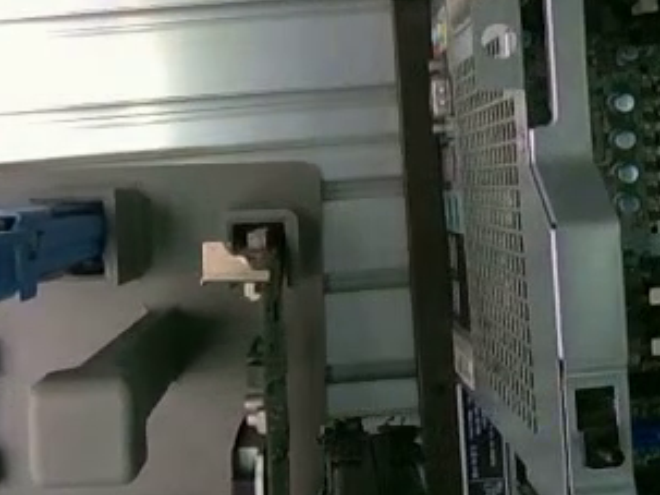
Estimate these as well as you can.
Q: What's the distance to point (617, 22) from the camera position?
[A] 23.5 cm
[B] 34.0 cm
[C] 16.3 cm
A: B
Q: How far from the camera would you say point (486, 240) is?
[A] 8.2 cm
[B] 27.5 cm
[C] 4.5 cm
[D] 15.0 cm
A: B
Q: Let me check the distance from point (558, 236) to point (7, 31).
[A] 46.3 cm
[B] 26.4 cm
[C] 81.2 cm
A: B
